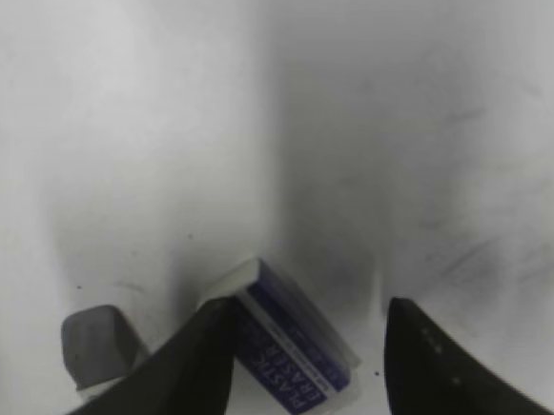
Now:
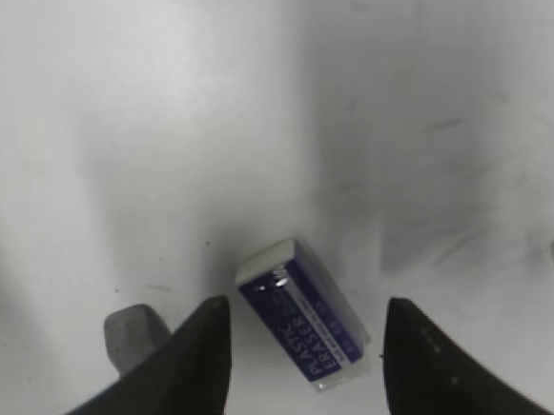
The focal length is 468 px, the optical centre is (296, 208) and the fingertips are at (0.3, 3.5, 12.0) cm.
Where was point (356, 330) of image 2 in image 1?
[340, 355]
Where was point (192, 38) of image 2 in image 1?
out of view
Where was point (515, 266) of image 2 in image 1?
[530, 282]
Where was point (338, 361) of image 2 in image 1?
[323, 391]
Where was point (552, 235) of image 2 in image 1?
out of view
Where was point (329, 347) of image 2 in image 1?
[310, 377]
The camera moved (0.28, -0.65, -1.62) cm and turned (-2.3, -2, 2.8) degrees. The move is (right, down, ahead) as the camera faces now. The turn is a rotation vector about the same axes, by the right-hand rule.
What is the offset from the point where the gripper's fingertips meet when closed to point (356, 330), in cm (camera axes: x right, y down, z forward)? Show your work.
Match in image 1: (340, 355)
Lens distortion: small
With the camera's turn undone = (340, 355) rotated by (2.3, 2, -2.8) degrees = (363, 332)
Shift in x = 363 - 356 = 7 px, too small to triangulate
Depth by eye ≈ 15.7 cm
Right of the camera = (x - centre x) * depth / focal length = (356 - 296) * 15.7 / 468 = 2.0 cm
Down from the camera = (y - centre y) * depth / focal length = (330 - 208) * 15.7 / 468 = 4.1 cm
Offset = (right, down, depth) - fingertips = (2.0, 4.1, 15.7) - (0.3, 3.5, 12.0) = (1.7, 0.6, 3.7) cm
Between the fingers? no
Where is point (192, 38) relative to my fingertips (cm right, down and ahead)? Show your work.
Match in image 1: out of view, so can't triangulate
Depth by eye ≈ 11.8 cm
Right of the camera = (x - centre x) * depth / focal length = (192 - 296) * 11.8 / 468 = -2.6 cm
Down from the camera = (y - centre y) * depth / focal length = (38 - 208) * 11.8 / 468 = -4.3 cm
Offset = (right, down, depth) - fingertips = (-2.6, -4.3, 11.8) - (0.3, 3.5, 12.0) = (-2.9, -7.8, -0.2) cm
Between the fingers? no
